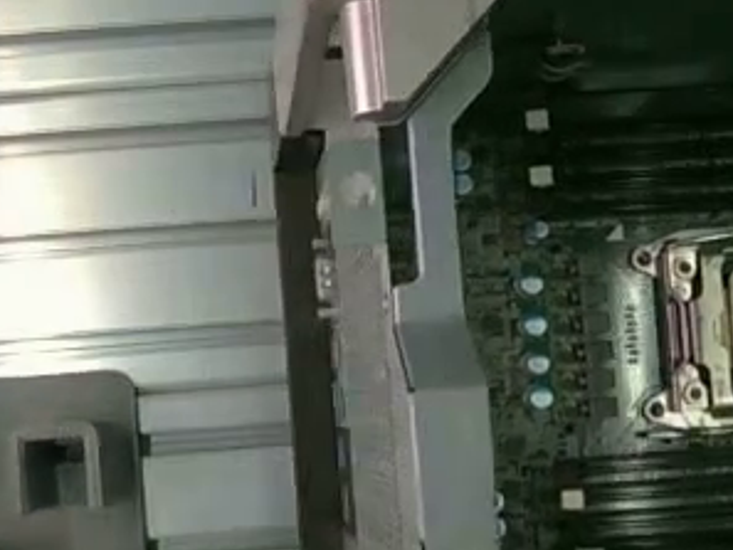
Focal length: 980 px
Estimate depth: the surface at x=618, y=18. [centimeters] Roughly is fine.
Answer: 31 cm
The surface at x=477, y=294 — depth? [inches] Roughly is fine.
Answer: 14 in
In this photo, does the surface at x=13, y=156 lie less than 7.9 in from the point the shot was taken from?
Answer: no
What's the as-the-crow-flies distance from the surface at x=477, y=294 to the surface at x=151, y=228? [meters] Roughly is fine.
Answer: 0.12 m
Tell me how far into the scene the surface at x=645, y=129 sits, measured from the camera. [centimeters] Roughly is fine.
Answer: 38 cm
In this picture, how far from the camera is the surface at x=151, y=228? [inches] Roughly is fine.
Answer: 15 in
